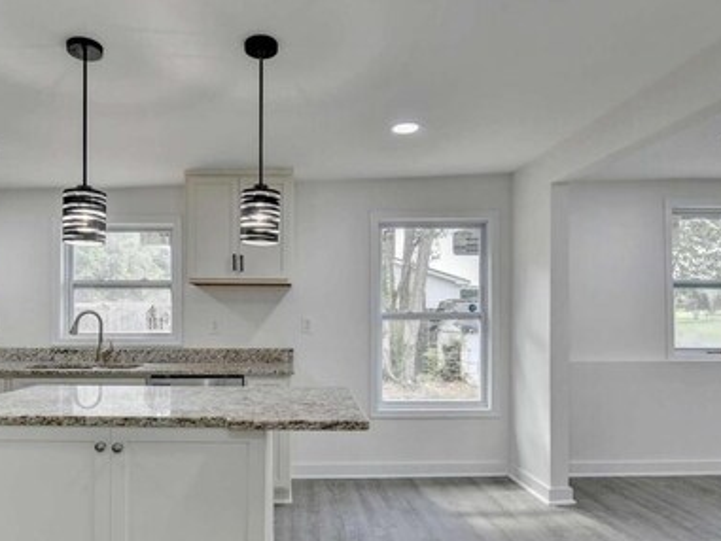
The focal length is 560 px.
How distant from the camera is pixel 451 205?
177 inches

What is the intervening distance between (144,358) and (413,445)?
2.15 meters

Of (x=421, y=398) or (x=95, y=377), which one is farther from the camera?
(x=421, y=398)

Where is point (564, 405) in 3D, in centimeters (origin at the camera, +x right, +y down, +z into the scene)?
(133, 91, 393)

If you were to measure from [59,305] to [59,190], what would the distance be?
90 centimetres

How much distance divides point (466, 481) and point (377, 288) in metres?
1.58

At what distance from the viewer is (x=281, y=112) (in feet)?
9.61

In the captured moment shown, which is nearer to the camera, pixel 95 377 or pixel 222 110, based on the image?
pixel 222 110

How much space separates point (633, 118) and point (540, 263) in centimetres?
121

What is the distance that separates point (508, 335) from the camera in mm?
4505

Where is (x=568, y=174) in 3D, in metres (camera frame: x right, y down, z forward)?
(1.25, -0.58, 3.77)

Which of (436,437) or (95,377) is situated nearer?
(95,377)

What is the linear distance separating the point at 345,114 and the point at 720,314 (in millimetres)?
3665

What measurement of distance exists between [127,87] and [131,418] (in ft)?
5.32

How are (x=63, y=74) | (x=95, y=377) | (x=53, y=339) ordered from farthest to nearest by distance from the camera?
(x=53, y=339), (x=95, y=377), (x=63, y=74)

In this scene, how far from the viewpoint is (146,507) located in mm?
1683

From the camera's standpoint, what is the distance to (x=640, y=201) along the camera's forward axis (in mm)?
4812

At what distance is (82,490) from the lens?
5.44ft

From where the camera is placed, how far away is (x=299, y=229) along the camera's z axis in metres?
4.34

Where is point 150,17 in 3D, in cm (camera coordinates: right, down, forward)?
(-75, -89, 197)

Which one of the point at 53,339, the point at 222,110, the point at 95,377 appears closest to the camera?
the point at 222,110

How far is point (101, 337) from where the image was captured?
12.8 feet

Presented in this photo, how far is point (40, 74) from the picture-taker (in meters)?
2.32
